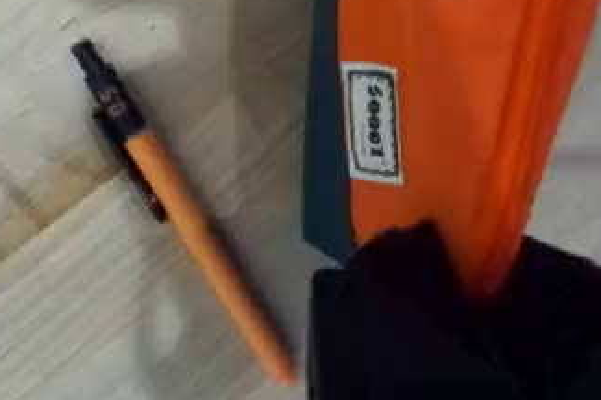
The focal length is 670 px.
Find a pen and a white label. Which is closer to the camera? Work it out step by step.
Pen: at (130, 130), depth ≈ 21.9 cm
White label: at (368, 78), depth ≈ 19.3 cm
Depths: 19.3 < 21.9
Closer to the camera: white label
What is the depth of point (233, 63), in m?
0.23
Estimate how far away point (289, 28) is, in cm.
23.4
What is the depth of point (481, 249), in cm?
17.1
